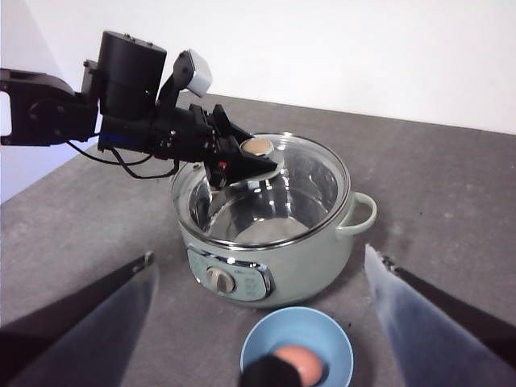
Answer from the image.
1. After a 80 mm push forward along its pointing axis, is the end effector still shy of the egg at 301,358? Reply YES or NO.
YES
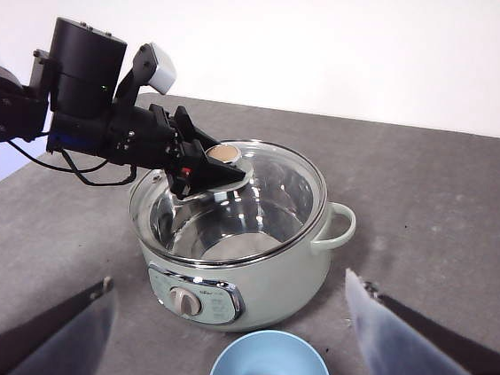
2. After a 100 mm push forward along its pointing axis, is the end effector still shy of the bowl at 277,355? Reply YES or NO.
YES
